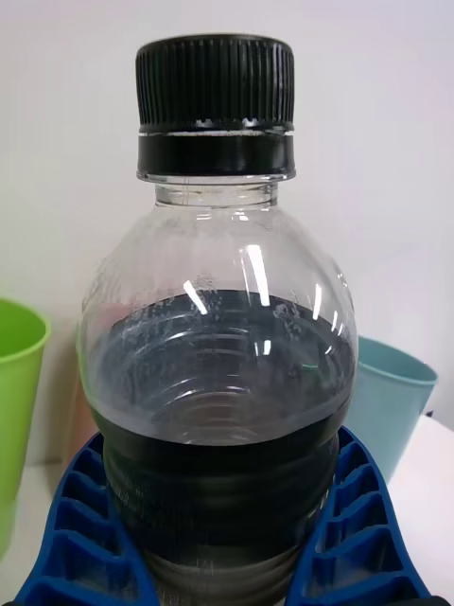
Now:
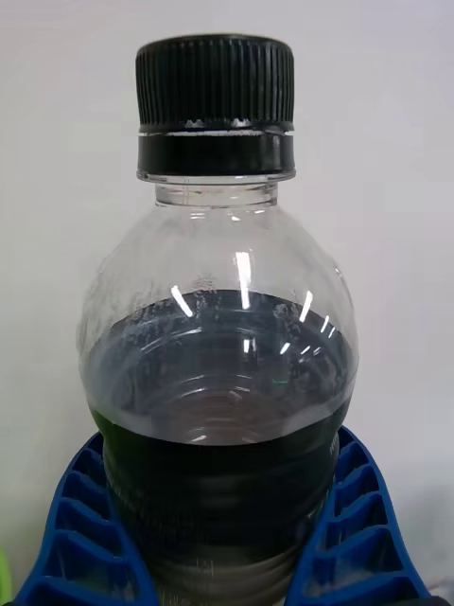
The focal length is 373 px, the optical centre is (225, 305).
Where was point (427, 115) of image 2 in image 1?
[297, 92]
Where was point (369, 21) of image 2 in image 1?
[264, 30]
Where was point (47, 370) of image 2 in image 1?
[59, 214]
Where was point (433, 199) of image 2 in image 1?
[301, 146]
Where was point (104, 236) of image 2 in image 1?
[103, 133]
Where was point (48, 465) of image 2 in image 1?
[53, 281]
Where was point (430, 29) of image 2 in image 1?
[299, 42]
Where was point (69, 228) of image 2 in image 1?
[83, 124]
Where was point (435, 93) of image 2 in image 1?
[302, 80]
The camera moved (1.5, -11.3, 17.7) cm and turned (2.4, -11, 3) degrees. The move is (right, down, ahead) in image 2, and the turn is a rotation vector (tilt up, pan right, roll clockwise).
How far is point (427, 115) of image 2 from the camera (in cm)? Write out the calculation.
Same point in image 1: (297, 92)
Lens distortion: small
With the camera's turn undone = (297, 92) rotated by (-2.4, 11, -3) degrees = (361, 96)
Shift in x = 361 − 427 = -66 px
Pixels from centre = 361 − 225 = 136 px
Depth = (focal length × move right − pixels from centre × move ahead) ÷ shift = (373 × 1.5 − 136 × 17.7) ÷ (-66) = (559.5 − 2407.2) ÷ (-66) = -1847.7 ÷ (-66) = 28.0 cm
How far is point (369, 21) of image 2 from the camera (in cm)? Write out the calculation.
Same point in image 1: (264, 30)
Lens distortion: small
With the camera's turn undone = (264, 30) rotated by (-2.4, 11, -3) degrees = (322, 41)
Shift in x = 322 − 369 = -47 px
Pixels from centre = 322 − 225 = 97 px
Depth = (focal length × move right − pixels from centre × move ahead) ÷ shift = (373 × 1.5 − 97 × 17.7) ÷ (-47) = (559.5 − 1716.9) ÷ (-47) = -1157.4 ÷ (-47) = 24.6 cm
